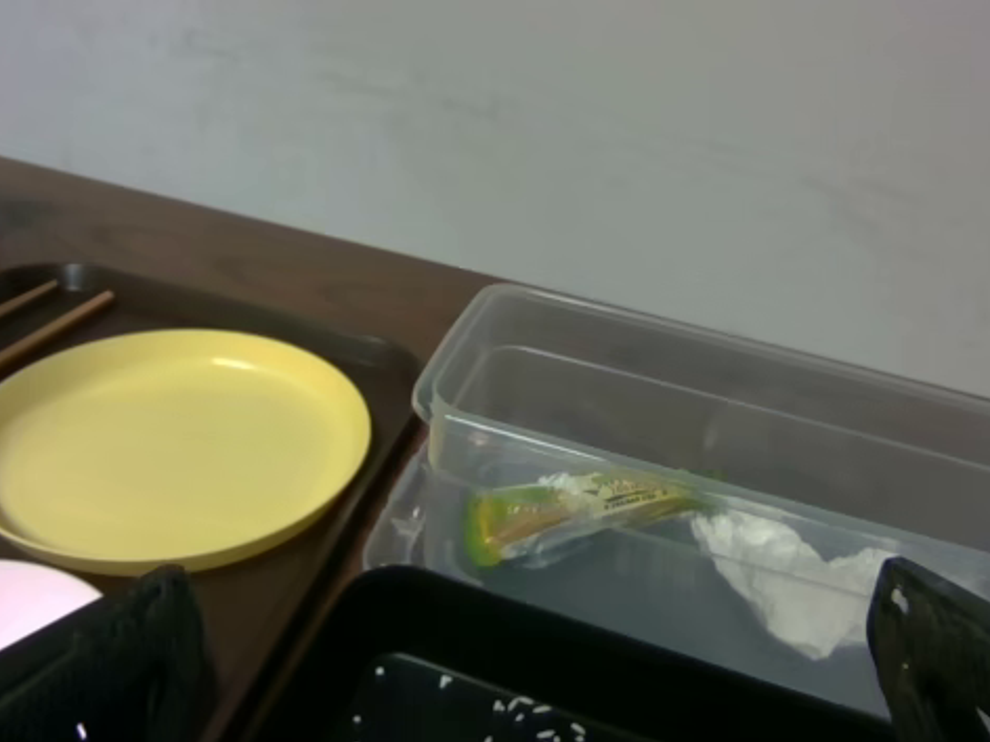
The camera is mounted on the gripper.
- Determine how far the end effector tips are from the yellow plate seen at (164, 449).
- approx. 12.1 in
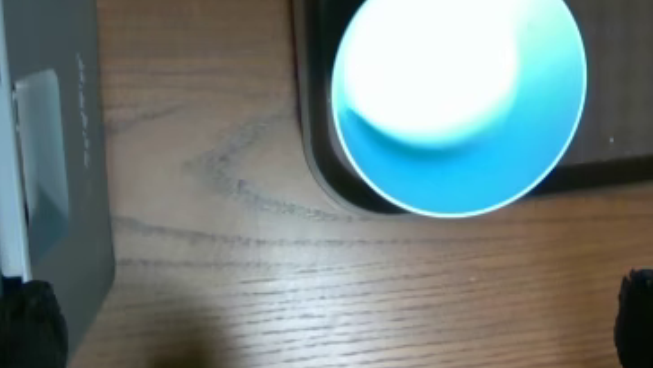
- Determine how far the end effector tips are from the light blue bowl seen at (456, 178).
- approx. 8.1 in
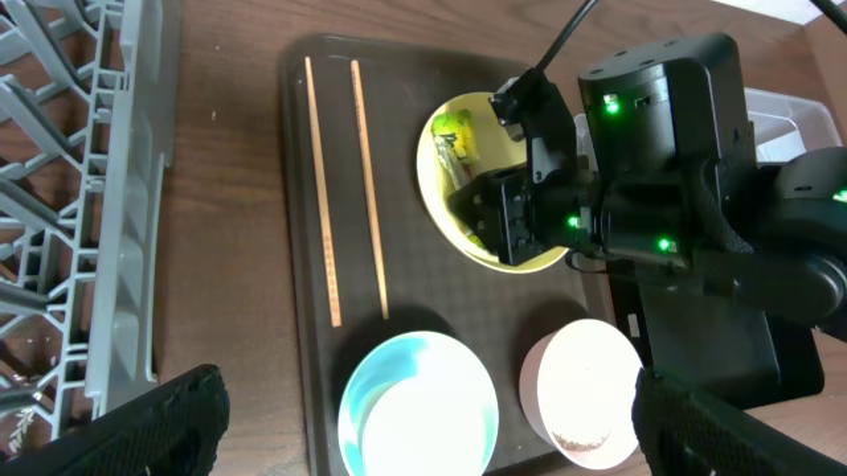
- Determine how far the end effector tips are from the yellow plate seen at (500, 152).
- approx. 14.8 in
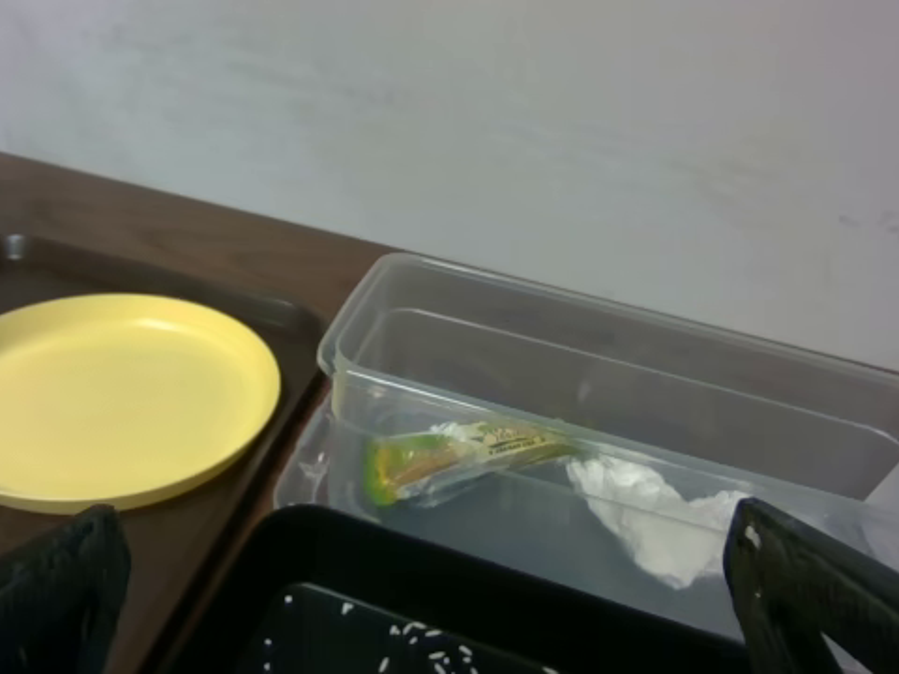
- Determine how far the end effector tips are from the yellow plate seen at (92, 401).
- approx. 12.2 in
